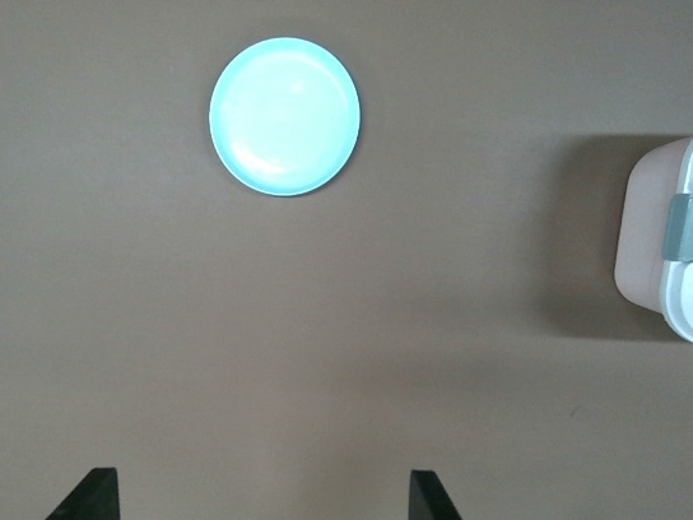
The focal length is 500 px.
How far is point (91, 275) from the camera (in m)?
0.67
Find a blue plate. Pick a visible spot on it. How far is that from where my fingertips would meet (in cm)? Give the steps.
Where the fingertips would meet: at (263, 498), depth ≈ 16.4 cm
Blue plate: at (285, 114), depth ≈ 61.4 cm
Ahead = object depth - fingertip depth = 61.4 - 16.4 = 45.0 cm
Right of the fingertips ≈ 0.0 cm
Down from the fingertips ≈ -30.8 cm
Straight-line distance = √(ahead² + right² + down²) = √(45.0² + 0.0² + (-30.8)²) = 54.5 cm
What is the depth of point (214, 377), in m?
0.69
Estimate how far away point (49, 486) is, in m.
0.74
